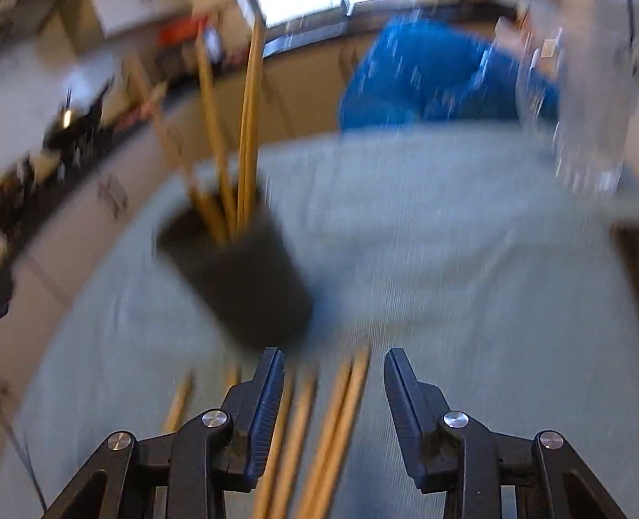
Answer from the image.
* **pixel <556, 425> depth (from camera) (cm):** 13.0
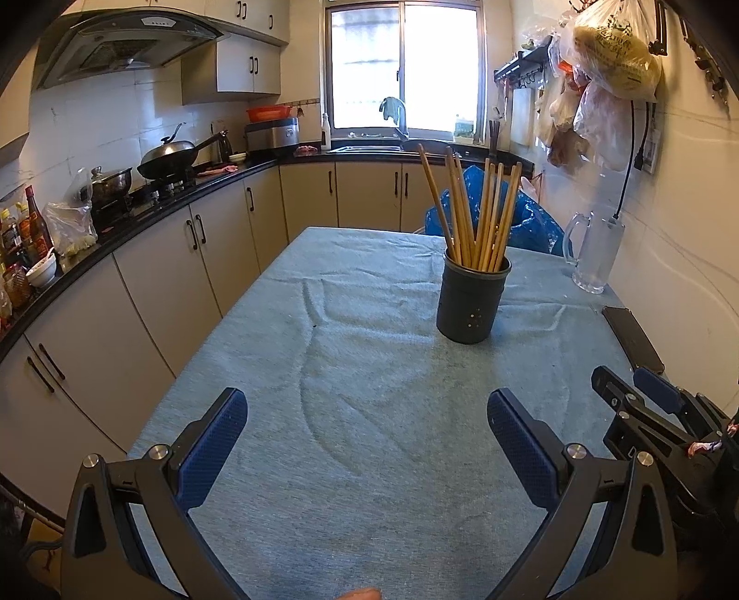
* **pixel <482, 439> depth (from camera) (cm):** 23.3
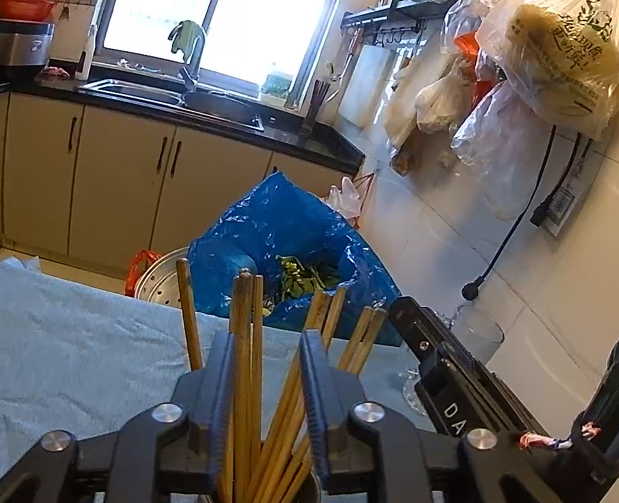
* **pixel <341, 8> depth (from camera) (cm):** 156.1
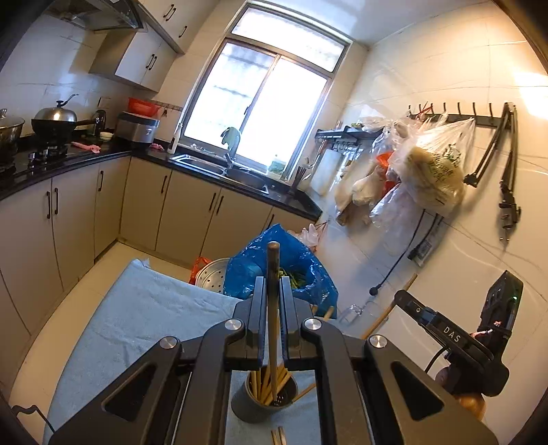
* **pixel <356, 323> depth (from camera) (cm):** 48.3
